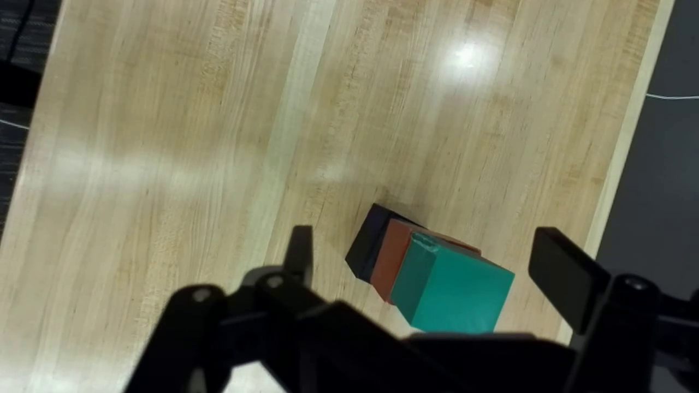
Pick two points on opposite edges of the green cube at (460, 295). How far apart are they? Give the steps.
True span ≈ 5.9 cm
Edge pixels: (399, 272), (500, 311)
Span in the image = √((500 − 399)² + (311 − 272)²) = 108 px
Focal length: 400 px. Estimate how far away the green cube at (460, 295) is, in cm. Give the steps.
Depth = focal length × true span / span in the image = 400 × 5.9 / 108 = 21.9 cm
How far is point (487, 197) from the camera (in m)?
0.435
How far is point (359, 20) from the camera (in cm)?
39.8
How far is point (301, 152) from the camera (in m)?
0.400
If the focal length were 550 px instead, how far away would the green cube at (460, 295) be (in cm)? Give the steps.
Depth = focal length × true span / span in the image = 550 × 5.9 / 108 = 30.0 cm
